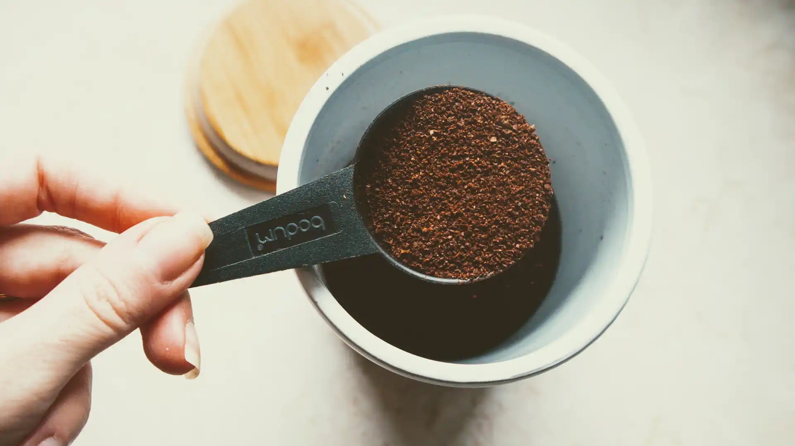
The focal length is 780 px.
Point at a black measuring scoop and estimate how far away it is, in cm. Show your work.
Location: (304, 226)
Edges: (191, 285), (490, 95)
Size in pixels = sqrt((490 - 191)^2 + (285 - 95)^2) = 354 px
Actual size ≈ 8.1 cm
Depth = focal length * actual size / size in pixels = 780 * 8.1 / 354 = 17.8 cm
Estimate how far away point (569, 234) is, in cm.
21.4
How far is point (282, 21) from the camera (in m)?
0.249
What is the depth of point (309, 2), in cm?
25.0
